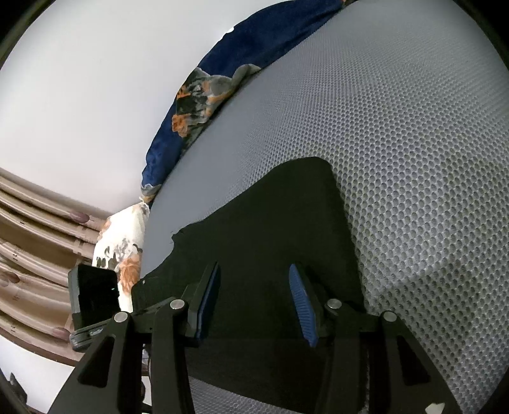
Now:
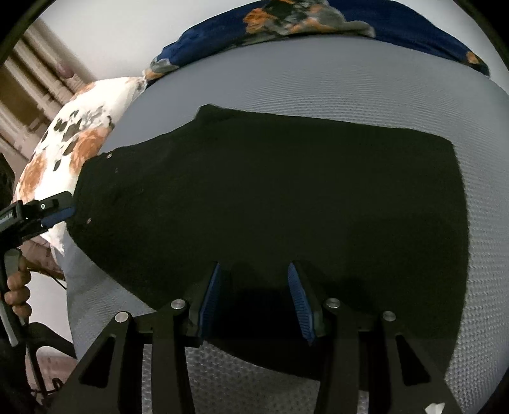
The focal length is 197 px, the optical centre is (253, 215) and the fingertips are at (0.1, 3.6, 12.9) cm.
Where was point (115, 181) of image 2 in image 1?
[153, 297]
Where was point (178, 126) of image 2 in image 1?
[168, 255]
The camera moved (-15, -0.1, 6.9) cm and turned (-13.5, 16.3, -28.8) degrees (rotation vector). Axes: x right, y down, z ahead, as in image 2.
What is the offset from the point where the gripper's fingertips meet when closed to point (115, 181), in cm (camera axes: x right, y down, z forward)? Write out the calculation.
Match in image 1: (153, 297)
Lens distortion: too large to triangulate
Depth by eye ≈ 22.3 cm
Right of the camera ≈ -19.2 cm
Down from the camera ≈ -4.8 cm
Offset = (right, down, depth) - fingertips = (-19.2, -4.8, 22.3) - (0.1, 3.6, 12.9) = (-19.3, -8.4, 9.4) cm
Is that point where the fingertips would close? no
